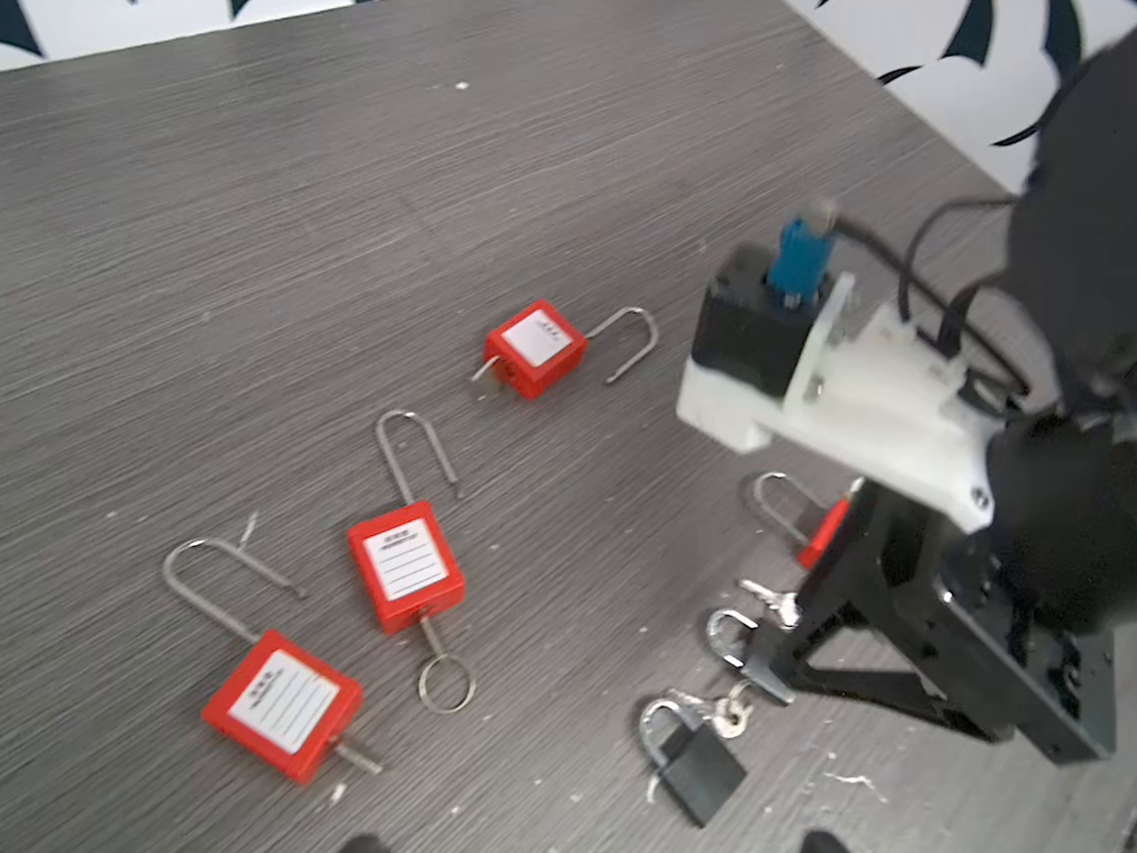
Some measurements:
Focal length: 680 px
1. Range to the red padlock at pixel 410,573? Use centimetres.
30.1 cm, roughly.
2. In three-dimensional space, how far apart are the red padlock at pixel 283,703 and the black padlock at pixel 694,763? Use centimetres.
Somewhere around 17.5 cm.
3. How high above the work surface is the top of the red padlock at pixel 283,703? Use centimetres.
It reaches 2.2 cm.
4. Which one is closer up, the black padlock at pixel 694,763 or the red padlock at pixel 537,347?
Going with the black padlock.
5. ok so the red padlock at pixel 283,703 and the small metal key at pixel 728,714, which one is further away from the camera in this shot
The farther one is the small metal key.
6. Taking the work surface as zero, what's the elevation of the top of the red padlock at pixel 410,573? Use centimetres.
Its top is 2.3 cm up.
